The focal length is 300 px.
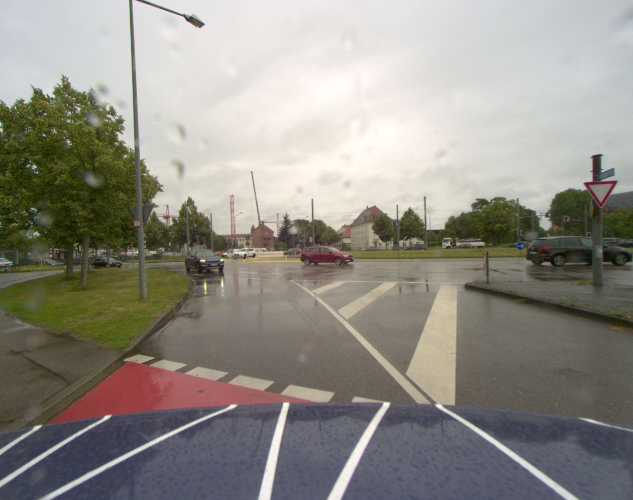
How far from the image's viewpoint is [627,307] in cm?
691

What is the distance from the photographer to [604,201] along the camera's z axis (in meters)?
9.07

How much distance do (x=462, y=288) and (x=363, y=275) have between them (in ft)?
18.6

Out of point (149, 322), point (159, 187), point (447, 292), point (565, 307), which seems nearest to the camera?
point (149, 322)

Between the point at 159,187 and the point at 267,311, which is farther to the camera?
the point at 159,187

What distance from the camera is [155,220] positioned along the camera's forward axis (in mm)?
71148

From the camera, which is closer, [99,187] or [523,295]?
[523,295]

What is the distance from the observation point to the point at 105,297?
35.2 feet

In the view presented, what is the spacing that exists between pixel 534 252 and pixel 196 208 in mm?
66917

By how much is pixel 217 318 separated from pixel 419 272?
1243cm

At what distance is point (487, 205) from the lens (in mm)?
82437

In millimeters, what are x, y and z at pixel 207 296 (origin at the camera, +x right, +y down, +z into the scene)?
(-4153, 1749, 10808)

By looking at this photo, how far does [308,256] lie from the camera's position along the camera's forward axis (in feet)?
77.2

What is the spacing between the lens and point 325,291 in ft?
36.8

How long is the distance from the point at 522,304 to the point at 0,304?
1632 centimetres

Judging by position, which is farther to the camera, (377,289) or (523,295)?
(377,289)

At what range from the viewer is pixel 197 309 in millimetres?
8427

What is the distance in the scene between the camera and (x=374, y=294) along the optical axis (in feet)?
33.6

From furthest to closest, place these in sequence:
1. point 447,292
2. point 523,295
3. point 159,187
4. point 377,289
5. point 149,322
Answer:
point 159,187, point 377,289, point 447,292, point 523,295, point 149,322

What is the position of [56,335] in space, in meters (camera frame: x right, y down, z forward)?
(-5.57, 1.81, 5.75)

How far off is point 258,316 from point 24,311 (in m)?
7.56

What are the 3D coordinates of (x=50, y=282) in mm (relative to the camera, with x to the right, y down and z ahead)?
(-17660, 2120, 17905)

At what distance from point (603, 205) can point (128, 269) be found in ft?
107
